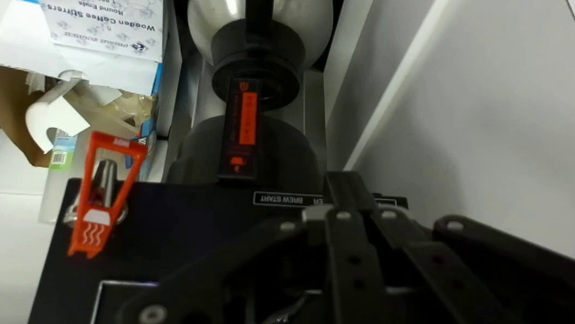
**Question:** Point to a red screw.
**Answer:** This image doesn't seem to have a red screw in it.

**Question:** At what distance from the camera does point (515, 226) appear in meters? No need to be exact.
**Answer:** 0.27 m

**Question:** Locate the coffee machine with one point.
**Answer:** (151, 230)

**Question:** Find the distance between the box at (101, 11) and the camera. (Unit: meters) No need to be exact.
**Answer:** 0.47 m

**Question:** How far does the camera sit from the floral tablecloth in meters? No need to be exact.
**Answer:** I can't spot any floral tablecloth.

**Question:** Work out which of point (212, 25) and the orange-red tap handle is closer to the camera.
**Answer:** the orange-red tap handle

